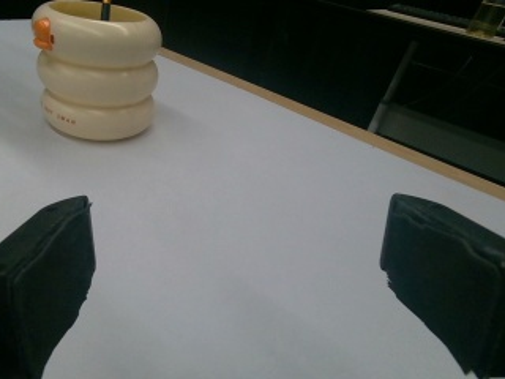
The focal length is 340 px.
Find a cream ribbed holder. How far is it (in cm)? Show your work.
Position in the image: (95, 63)
Endpoints: (38, 70), (157, 70)
Apparent span = 157 - 38 = 119 px
True span ≈ 9.6 cm
Distance = focal length × true span / apparent span = 340 × 9.6 / 119 = 27.4 cm
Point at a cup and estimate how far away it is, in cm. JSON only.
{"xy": [485, 27], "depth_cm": 101.4}
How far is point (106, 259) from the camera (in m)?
0.202
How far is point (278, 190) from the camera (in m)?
0.296
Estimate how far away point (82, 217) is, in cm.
8.5
